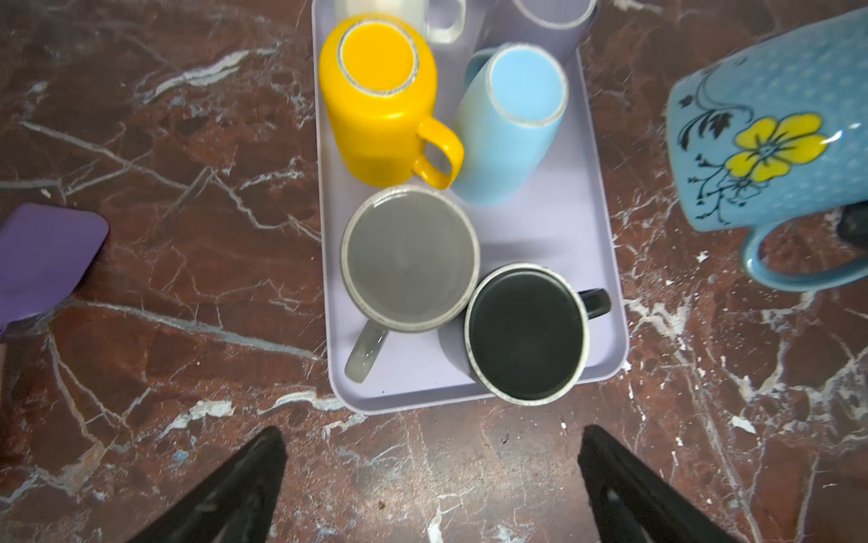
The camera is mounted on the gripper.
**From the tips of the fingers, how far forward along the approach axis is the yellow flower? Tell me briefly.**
Looks like 3.0 in.

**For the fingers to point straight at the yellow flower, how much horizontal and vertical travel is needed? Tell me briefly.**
Go 5.7 in to the right and 3.0 in up.

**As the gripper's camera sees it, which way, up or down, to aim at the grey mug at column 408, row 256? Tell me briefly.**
In the picture, up.

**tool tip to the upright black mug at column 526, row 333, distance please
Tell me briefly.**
Close to 4.3 in.

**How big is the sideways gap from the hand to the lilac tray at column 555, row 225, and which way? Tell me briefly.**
Probably 4.9 in to the right.

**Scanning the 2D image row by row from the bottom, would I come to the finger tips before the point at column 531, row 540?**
No.

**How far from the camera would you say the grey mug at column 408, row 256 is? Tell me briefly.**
6.5 in or so.

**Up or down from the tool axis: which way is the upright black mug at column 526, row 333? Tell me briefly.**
It's down in the gripper's frame.

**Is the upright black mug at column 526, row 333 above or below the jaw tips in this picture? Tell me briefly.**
The upright black mug at column 526, row 333 appears above the jaw tips in the picture.

